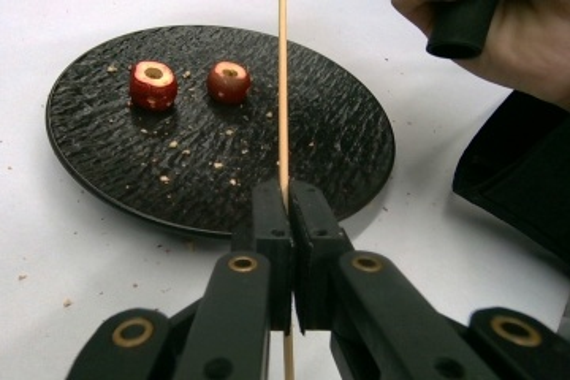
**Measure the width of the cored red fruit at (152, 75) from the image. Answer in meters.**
0.027 m

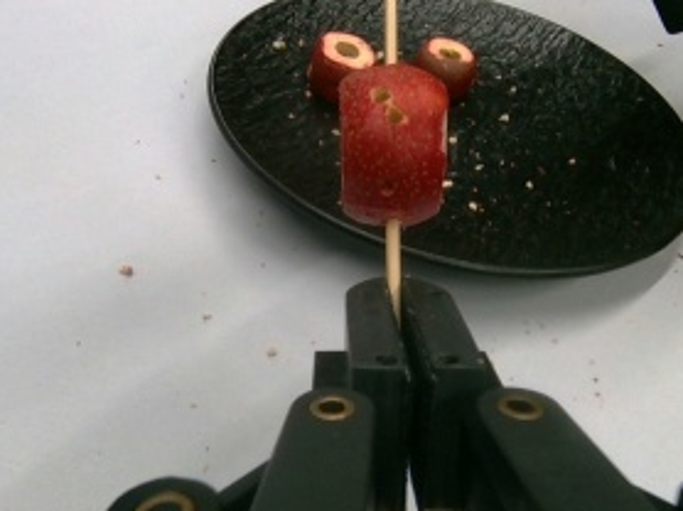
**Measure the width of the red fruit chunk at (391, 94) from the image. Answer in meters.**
0.017 m

